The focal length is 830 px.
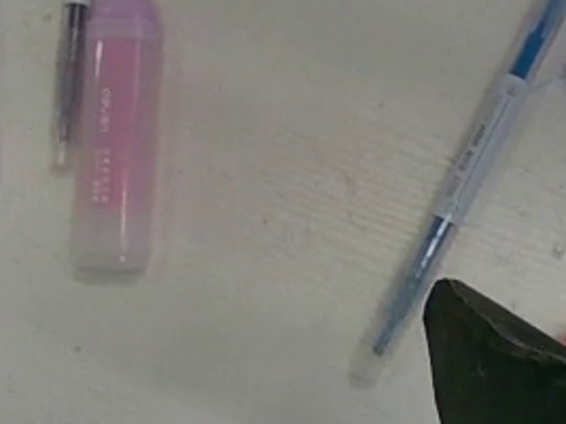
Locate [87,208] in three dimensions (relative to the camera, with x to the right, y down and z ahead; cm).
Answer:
(-6.1, -0.1, 25.7)

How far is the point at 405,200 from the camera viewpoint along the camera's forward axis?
0.849 ft

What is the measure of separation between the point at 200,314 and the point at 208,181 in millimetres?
42

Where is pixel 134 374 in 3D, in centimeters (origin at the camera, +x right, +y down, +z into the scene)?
(-4.7, 5.1, 25.9)

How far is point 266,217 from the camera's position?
262 millimetres

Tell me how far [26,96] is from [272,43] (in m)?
0.084

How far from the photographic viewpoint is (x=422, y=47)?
0.264m

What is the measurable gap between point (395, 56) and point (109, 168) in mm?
97

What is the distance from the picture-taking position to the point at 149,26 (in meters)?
0.263

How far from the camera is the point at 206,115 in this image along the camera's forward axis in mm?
267

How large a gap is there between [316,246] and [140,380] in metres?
0.069

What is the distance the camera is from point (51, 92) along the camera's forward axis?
0.895 feet

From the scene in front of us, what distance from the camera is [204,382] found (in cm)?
25.7

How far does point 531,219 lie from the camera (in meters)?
0.255

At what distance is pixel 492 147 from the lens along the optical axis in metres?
0.258

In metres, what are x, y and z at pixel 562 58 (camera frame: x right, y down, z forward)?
(0.086, -0.047, 0.260)

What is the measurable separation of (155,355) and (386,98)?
4.27 inches

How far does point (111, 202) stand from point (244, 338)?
0.059 meters
